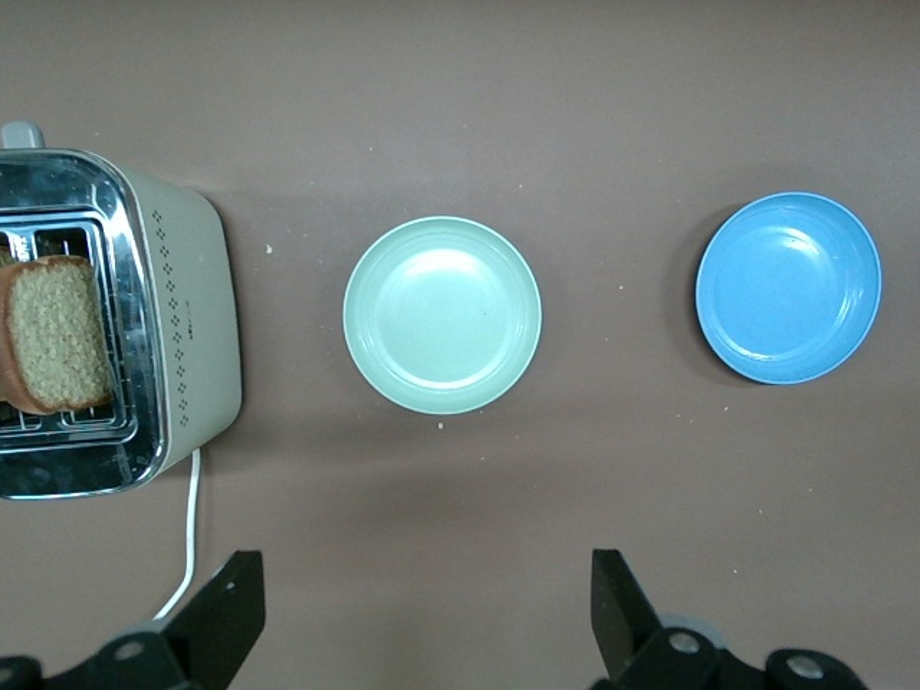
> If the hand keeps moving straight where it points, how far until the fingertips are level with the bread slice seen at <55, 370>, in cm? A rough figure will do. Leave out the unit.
21
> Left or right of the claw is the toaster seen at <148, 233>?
left
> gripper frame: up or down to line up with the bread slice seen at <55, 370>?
up
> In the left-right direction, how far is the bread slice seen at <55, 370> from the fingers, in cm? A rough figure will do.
left 27
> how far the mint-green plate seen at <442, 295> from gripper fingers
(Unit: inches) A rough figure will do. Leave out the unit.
17
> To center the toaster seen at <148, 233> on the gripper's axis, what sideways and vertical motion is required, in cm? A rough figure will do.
left 22 / up 13
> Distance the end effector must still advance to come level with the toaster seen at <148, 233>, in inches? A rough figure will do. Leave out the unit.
10
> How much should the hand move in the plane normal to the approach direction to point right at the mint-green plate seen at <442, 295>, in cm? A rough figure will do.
left 1 / up 8
